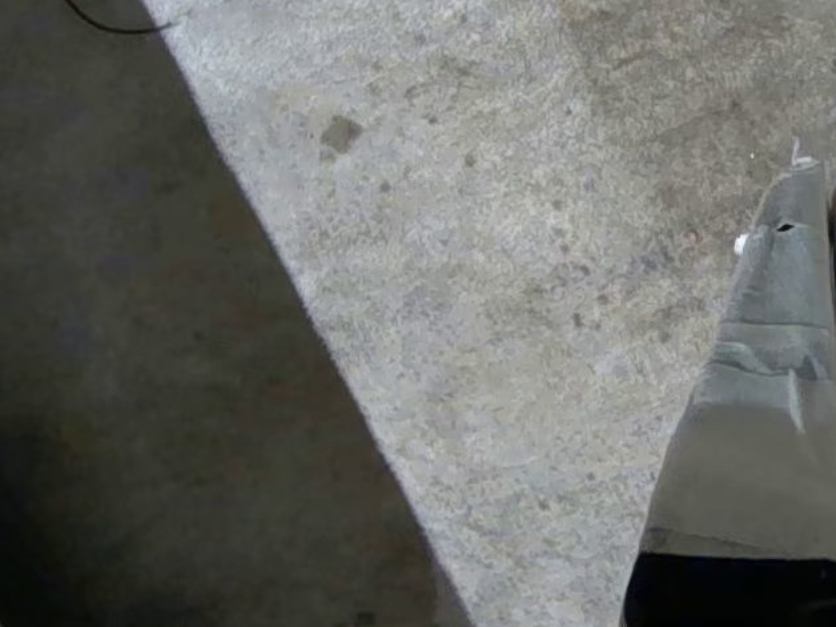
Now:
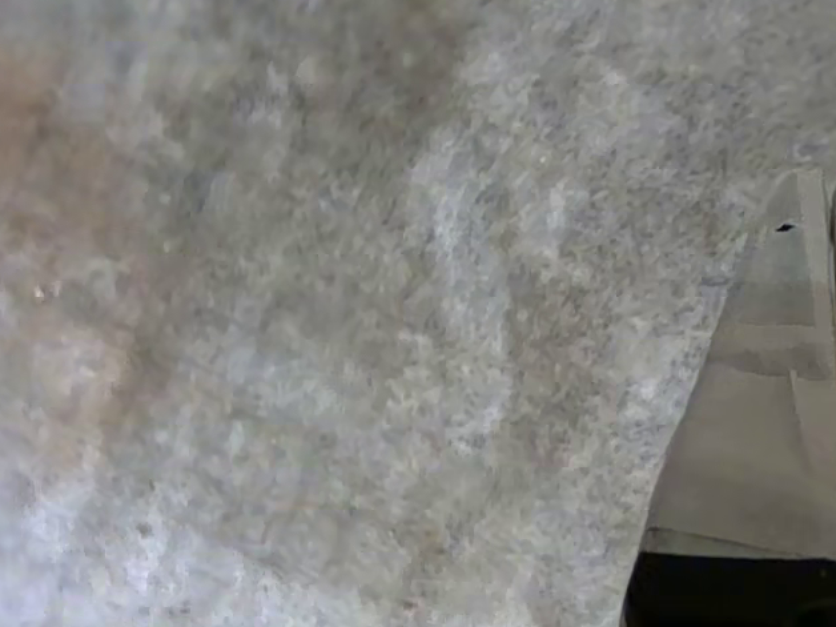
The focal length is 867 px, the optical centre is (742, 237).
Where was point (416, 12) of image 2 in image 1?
out of view
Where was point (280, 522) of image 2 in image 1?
[418, 392]
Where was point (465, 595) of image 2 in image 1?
[587, 510]
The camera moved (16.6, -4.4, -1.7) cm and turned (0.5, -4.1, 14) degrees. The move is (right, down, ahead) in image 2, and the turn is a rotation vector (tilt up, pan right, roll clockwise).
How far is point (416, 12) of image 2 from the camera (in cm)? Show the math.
In image 1: out of view, so can't triangulate
Depth ≈ 46.4 cm
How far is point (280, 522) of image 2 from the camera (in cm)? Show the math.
In image 1: (418, 392)
Lens distortion: small
Corrected for the turn = (418, 392) rotated by (-0.5, 4.1, -14) degrees = (532, 461)
Shift in x = 532 − 280 = 252 px
Pixels from centre = 532 − 742 = -210 px
Depth = (focal length × move right − pixels from centre × move ahead) / shift = (867 × 16.6 − (-210) × (-1.7)) / 252 = (14392.2 − 357) / 252 = 14035.2 / 252 = 55.7 cm
